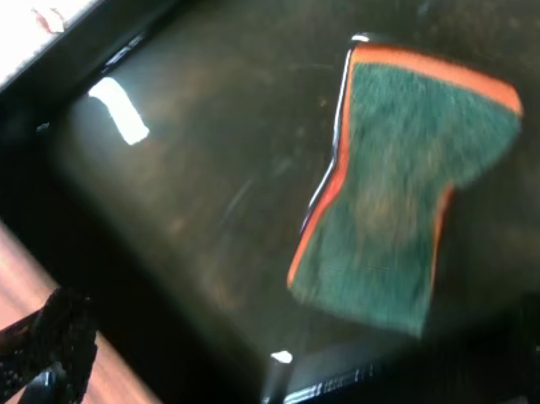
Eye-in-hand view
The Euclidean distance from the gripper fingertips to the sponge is 68 millimeters.
